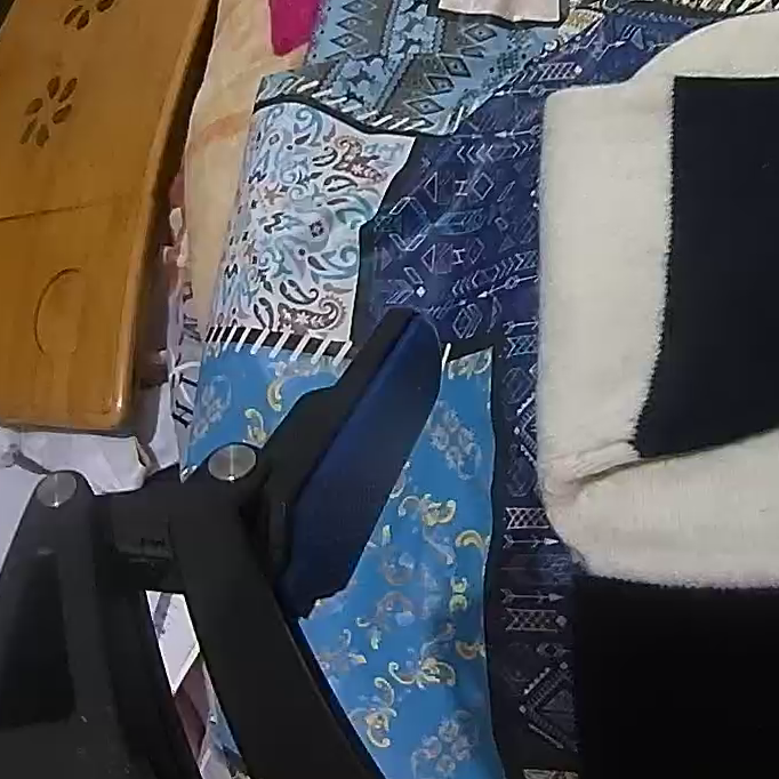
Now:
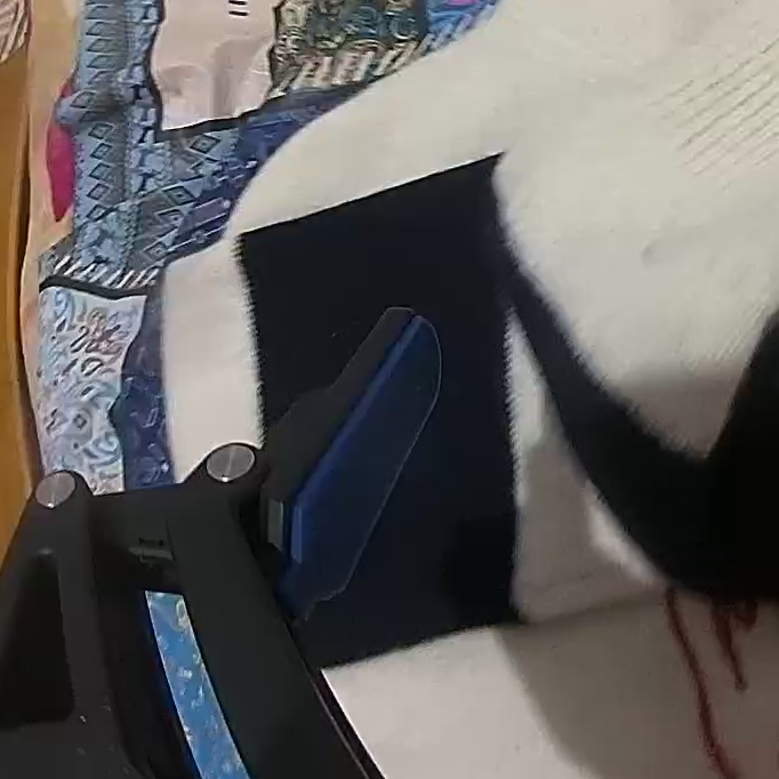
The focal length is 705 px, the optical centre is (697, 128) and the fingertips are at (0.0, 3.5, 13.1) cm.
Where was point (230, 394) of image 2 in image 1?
[631, 202]
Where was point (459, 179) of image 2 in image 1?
out of view
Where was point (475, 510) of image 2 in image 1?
out of view
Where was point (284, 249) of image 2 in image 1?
[715, 100]
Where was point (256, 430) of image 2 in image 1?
[664, 236]
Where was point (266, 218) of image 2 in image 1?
[698, 72]
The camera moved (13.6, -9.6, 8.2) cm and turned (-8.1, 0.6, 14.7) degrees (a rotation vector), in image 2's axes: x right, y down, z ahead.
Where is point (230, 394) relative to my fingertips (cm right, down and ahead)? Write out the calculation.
In image 1: (631, 202)
Lens distortion: too large to triangulate
Depth by eye ≈ 18.9 cm
Right of the camera ≈ -16.0 cm
Down from the camera ≈ 9.1 cm
From the fingertips = (right, down, depth) − fingertips = (-16.0, 9.1, 18.9) − (0.0, 3.5, 13.1) = (-16.0, 5.6, 5.8) cm
Between the fingers? no
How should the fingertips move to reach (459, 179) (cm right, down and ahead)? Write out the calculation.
In image 1: out of view, so can't triangulate
Depth by eye ≈ 20.5 cm
Right of the camera ≈ -7.2 cm
Down from the camera ≈ 1.6 cm
From the fingertips = (right, down, depth) − fingertips = (-7.2, 1.6, 20.5) − (0.0, 3.5, 13.1) = (-7.2, -1.9, 7.4) cm
Between the fingers? no
